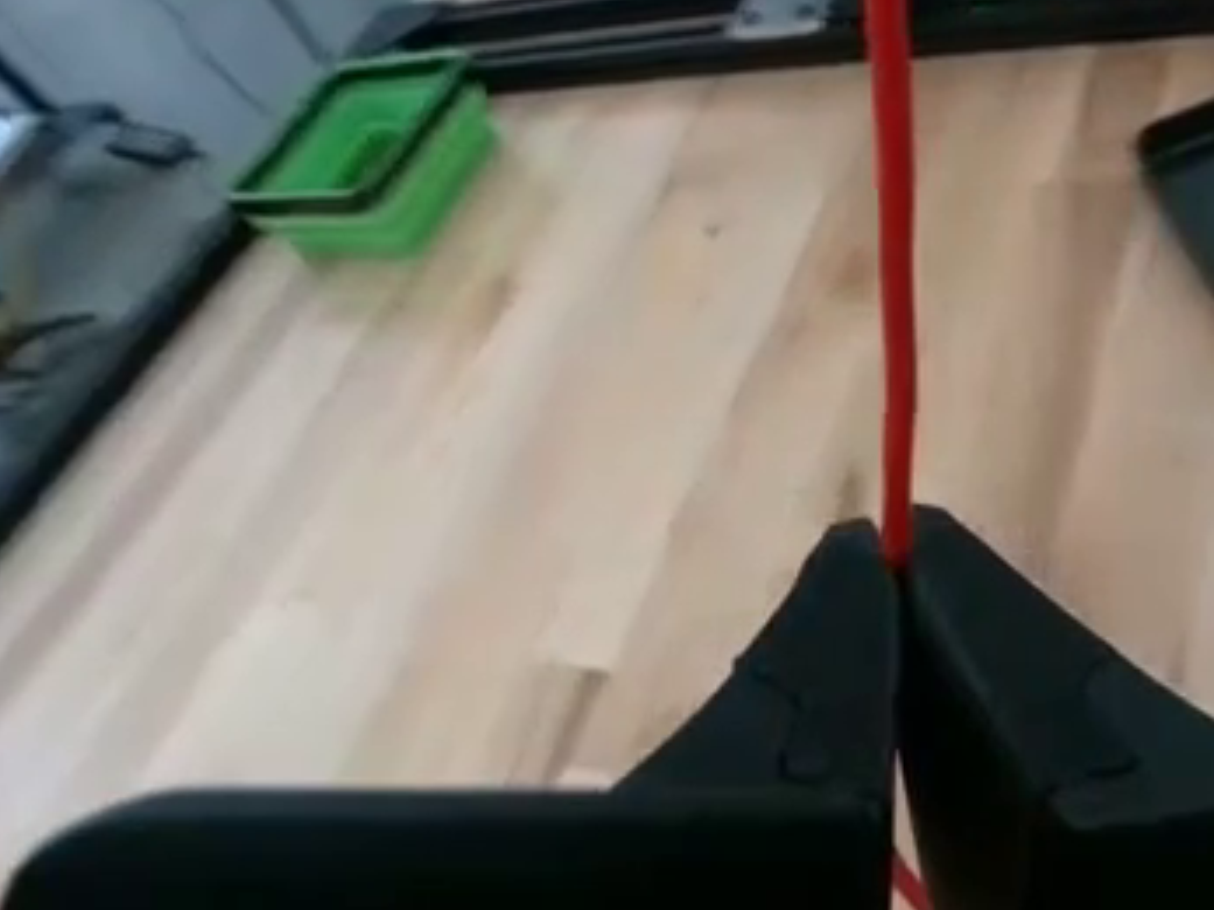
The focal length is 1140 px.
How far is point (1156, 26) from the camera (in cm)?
48.4
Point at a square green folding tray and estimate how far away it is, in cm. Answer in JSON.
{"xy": [372, 215], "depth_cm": 57.0}
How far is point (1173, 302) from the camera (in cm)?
39.3
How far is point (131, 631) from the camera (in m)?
0.48
